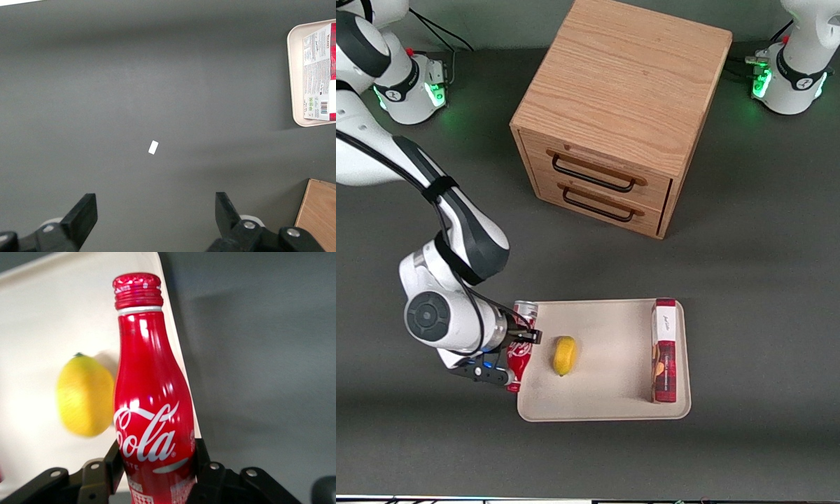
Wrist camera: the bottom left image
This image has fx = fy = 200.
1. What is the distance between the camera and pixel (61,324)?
about 8.9 inches
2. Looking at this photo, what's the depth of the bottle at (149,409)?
about 4.5 inches
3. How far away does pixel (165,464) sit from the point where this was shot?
about 4.8 inches
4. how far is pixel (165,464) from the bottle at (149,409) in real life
about 1.4 inches
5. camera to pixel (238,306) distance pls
about 7.5 inches
